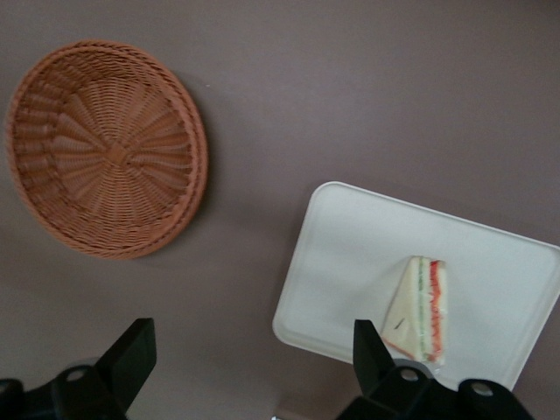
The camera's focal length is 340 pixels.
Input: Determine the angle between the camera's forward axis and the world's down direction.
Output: 11°
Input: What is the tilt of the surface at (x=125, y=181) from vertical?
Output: 89°
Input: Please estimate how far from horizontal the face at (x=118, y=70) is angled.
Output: 59°
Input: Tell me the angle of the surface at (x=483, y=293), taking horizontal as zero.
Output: 0°
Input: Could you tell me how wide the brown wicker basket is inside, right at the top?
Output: 0.272 meters
